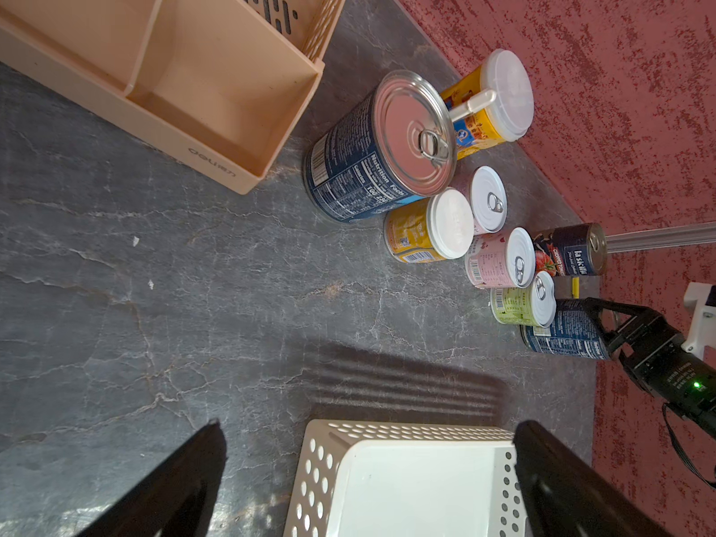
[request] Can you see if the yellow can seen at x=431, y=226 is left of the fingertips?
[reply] No
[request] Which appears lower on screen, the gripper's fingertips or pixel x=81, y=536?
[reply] Pixel x=81, y=536
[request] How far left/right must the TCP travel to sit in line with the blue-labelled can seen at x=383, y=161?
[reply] 9 millimetres to the right
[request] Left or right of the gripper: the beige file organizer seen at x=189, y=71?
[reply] Left
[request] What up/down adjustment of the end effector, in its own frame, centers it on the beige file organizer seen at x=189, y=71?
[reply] 108 millimetres up
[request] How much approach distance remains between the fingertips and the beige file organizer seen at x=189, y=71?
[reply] About 195 millimetres
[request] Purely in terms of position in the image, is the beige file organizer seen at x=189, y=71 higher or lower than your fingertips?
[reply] Higher
